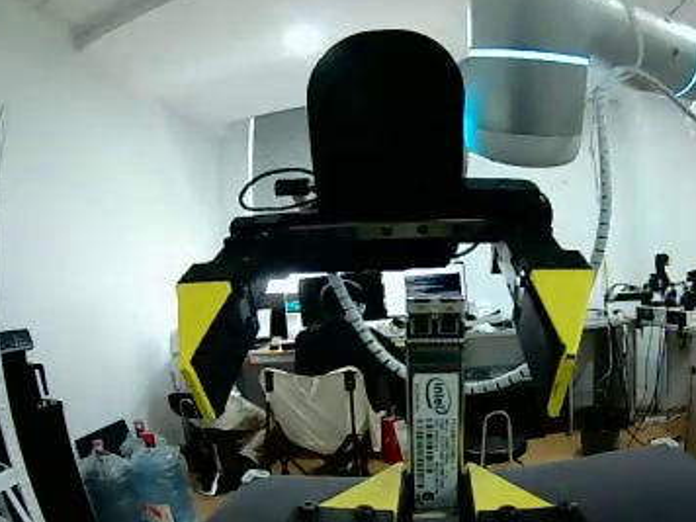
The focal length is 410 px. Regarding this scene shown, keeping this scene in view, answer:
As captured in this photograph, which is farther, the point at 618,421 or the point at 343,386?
the point at 618,421

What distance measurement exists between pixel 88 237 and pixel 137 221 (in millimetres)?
471

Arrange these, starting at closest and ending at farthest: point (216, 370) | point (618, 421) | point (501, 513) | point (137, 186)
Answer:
point (501, 513) < point (216, 370) < point (618, 421) < point (137, 186)

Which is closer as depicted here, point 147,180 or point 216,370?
point 216,370

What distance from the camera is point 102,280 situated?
216.1cm

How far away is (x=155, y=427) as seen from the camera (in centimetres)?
237.1

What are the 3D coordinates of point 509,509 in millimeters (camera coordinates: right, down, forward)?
(34, 55, 74)

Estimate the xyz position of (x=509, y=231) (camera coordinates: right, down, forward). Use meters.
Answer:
(0.063, -0.013, 0.154)

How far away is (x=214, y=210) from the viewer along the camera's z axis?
11.246 feet

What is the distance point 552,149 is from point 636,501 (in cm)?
41.3

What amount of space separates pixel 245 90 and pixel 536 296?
10.296 feet

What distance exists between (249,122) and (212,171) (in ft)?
1.732

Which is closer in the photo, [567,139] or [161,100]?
[567,139]

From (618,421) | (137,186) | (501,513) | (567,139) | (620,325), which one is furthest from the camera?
(137,186)

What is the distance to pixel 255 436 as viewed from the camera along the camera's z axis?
2.206m

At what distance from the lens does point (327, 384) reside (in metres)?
1.721

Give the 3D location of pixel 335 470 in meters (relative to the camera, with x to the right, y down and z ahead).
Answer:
(-0.098, 1.021, 1.853)

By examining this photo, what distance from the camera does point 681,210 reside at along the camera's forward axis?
237.2cm

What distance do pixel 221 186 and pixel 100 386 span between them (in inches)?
79.48

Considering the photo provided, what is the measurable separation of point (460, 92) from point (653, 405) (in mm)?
2853

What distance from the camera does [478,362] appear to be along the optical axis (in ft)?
8.546

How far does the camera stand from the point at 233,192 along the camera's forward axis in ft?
11.358

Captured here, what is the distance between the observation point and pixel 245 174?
11.279ft
